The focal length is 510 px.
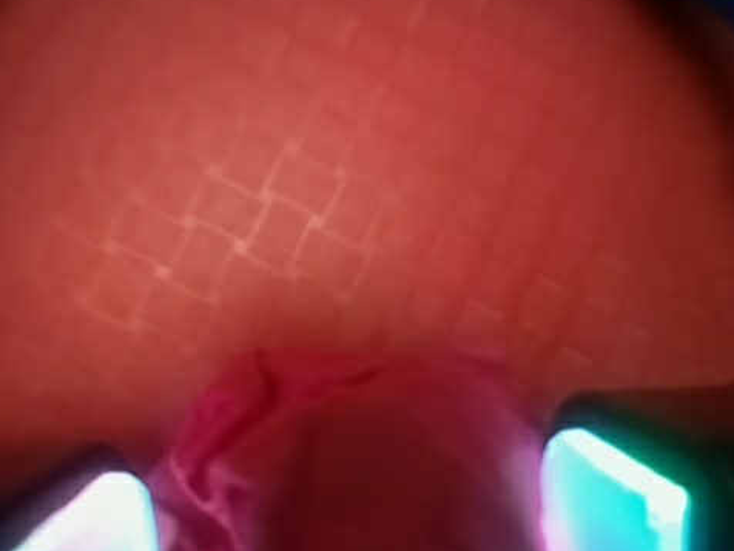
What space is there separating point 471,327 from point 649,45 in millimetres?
64

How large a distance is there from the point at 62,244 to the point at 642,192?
0.101m

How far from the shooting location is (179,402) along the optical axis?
0.080m

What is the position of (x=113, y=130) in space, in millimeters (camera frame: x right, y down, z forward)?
(-42, -24, 82)

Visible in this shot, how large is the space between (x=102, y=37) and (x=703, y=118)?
11.0 centimetres

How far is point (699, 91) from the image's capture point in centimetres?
9.6

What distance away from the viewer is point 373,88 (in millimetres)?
89

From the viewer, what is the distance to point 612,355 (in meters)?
0.092

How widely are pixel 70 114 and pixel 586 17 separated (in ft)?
0.307

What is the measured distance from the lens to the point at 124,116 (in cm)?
8.2

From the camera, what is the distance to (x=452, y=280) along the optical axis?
8.9 cm

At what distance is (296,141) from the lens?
0.087 meters

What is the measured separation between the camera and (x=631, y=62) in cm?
9.5

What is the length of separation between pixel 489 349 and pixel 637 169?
43 millimetres

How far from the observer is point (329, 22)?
0.290 feet

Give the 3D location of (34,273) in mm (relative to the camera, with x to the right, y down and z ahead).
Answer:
(-54, 0, 79)

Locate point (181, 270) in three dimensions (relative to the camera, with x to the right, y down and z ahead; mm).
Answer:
(-31, -1, 82)
